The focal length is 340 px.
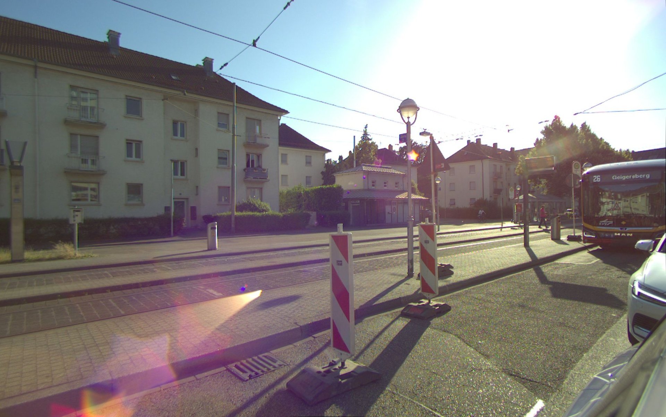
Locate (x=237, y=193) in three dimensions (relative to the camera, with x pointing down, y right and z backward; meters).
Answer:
(-0.92, -7.56, -28.61)

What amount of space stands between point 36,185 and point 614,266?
27.1 m

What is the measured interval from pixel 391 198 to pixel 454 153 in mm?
37749

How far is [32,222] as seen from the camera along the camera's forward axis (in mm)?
16877

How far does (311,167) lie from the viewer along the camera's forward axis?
167 ft

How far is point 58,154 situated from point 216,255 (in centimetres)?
1575

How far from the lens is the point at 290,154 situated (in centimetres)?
4888

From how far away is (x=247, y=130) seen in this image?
95.7 ft

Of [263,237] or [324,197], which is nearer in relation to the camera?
[263,237]

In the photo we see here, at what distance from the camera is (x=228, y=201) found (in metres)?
28.2

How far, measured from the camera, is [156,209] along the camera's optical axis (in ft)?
80.3

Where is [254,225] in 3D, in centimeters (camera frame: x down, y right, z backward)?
(140, -525, -2449)

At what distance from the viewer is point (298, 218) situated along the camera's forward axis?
27093 mm

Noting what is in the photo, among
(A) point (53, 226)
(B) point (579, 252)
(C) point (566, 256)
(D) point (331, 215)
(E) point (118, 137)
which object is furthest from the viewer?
(D) point (331, 215)

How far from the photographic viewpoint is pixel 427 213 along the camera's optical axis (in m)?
44.9

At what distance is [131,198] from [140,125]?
195 inches

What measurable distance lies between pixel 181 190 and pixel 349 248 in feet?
59.4

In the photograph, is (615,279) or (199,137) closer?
(615,279)

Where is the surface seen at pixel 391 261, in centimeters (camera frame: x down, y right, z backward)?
(162, 183, -1010)

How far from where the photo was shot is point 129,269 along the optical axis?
31.8ft

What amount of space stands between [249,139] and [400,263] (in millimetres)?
21944

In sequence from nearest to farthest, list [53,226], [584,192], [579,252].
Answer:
1. [579,252]
2. [584,192]
3. [53,226]

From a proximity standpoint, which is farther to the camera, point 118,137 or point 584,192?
point 118,137
